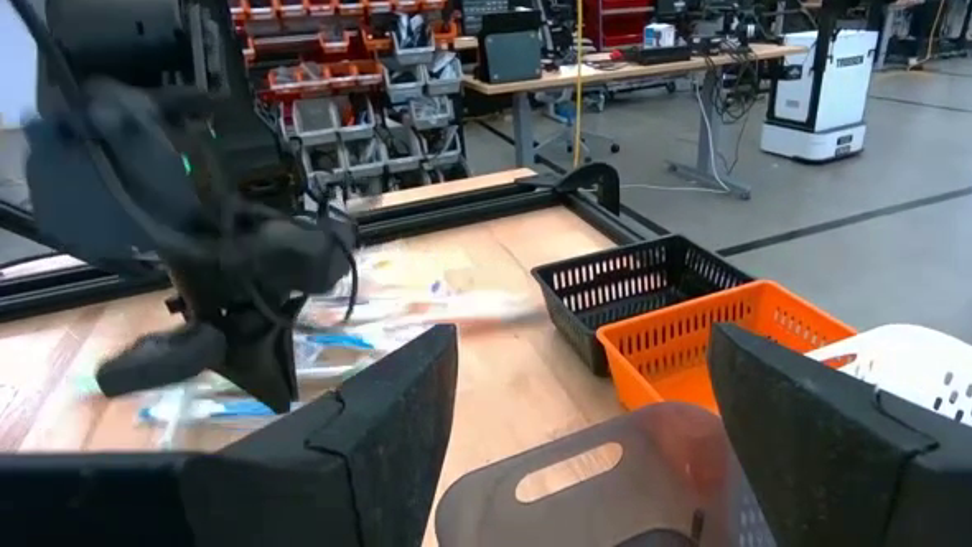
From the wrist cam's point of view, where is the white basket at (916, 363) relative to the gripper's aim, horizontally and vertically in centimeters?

Right 20 cm, down 10 cm.

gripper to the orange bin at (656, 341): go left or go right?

Right.

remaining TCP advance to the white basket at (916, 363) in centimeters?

16 cm.

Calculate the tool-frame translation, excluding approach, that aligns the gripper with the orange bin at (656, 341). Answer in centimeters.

Right 8 cm, down 14 cm.

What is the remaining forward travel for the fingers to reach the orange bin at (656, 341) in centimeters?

24 cm.

